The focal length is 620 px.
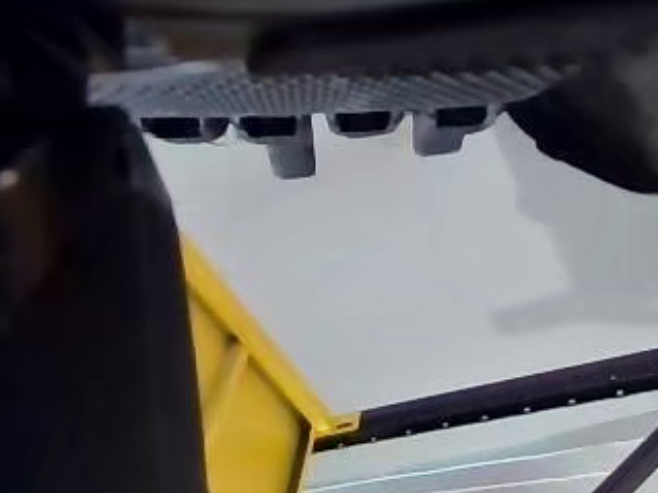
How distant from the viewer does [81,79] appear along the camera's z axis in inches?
2.16

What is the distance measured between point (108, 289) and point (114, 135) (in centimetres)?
1.4

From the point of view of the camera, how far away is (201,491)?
2.54 inches

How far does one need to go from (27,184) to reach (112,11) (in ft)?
0.059

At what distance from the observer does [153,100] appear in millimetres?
76

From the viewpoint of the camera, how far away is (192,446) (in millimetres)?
64

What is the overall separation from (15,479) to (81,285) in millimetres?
14

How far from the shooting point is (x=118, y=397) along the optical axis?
0.049 m

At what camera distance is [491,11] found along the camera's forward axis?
59 millimetres

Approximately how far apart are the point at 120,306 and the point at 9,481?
1.5cm

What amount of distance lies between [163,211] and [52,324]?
1.9cm

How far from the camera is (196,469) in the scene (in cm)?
6.4

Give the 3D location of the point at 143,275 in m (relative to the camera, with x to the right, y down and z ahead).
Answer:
(-0.016, 0.003, 0.053)

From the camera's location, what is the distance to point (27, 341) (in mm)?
42

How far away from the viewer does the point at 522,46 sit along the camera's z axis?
0.066 metres

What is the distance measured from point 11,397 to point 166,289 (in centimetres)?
1.9

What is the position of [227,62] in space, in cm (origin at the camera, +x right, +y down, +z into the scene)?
(-1.0, -1.9, 6.5)

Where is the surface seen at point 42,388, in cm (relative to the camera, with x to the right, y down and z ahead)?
(-2.1, 1.0, 4.3)
